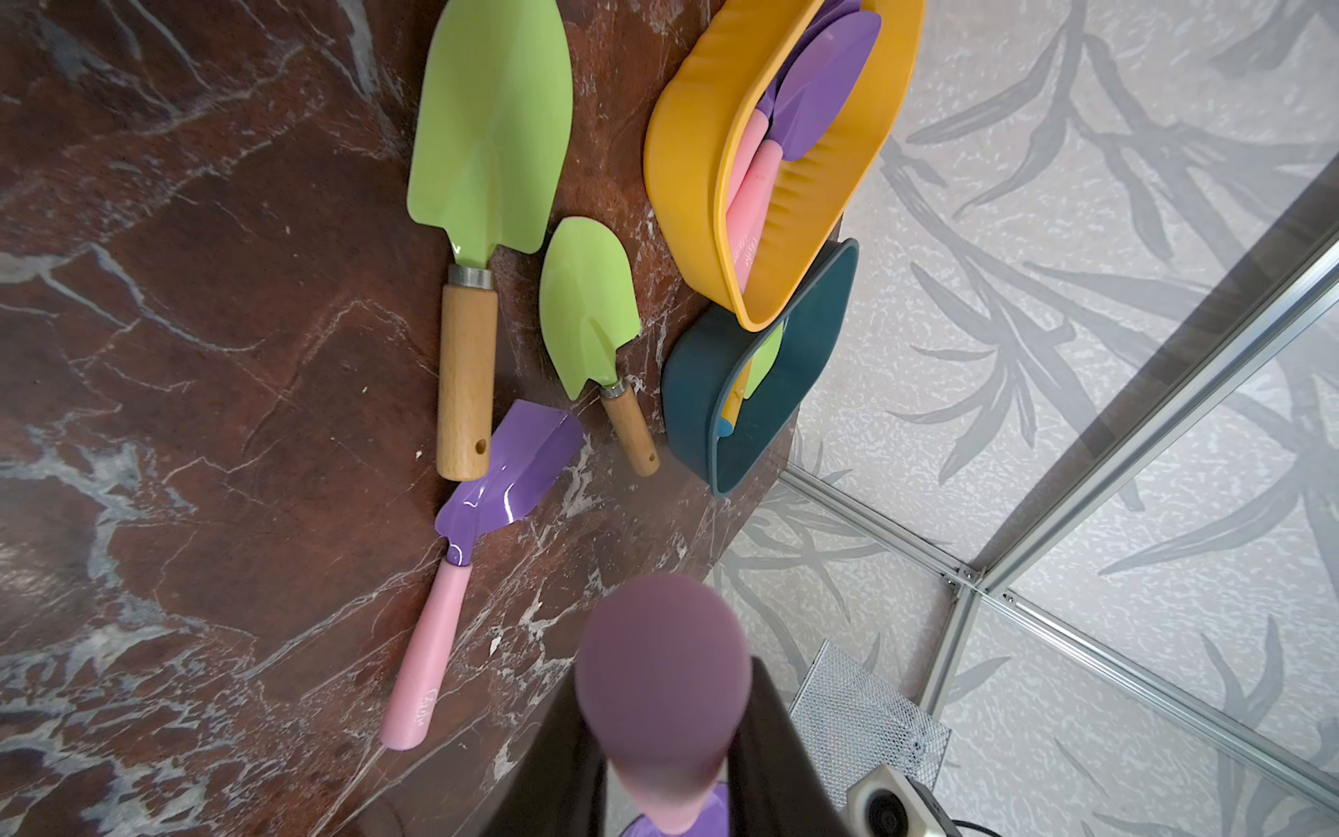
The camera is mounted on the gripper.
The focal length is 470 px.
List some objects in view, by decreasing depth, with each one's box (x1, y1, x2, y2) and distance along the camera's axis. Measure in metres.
dark teal plastic bin: [662, 239, 858, 497], 0.353 m
purple trowel with pink handle: [726, 11, 882, 291], 0.325 m
green trowel with wooden handle: [539, 217, 660, 476], 0.281 m
purple trowel with pink handle: [380, 400, 584, 751], 0.268 m
yellow plastic bin: [644, 0, 925, 331], 0.227 m
green trowel with wooden handle: [407, 0, 573, 481], 0.189 m

